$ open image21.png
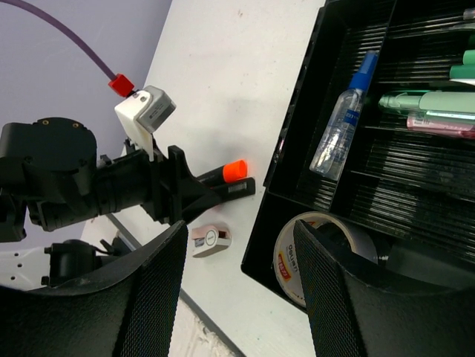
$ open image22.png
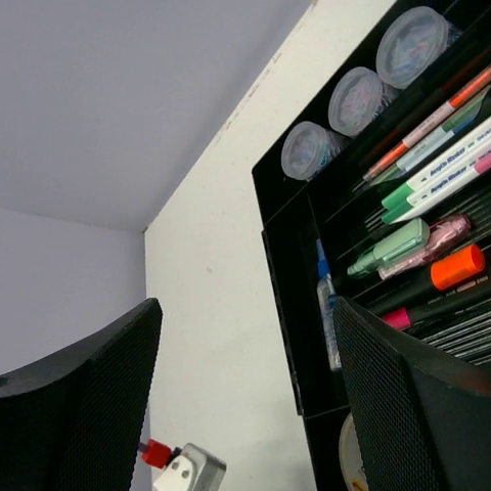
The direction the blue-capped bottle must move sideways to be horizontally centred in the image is left.
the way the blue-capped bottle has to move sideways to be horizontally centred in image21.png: left.
